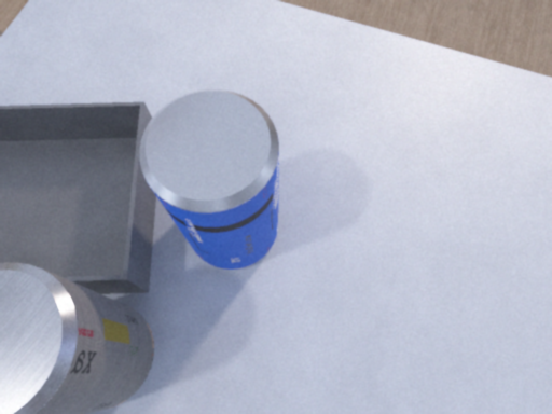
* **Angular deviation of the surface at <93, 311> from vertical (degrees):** 0
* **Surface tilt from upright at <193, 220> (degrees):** 0
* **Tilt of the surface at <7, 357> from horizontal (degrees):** 0
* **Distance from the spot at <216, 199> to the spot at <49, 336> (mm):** 85
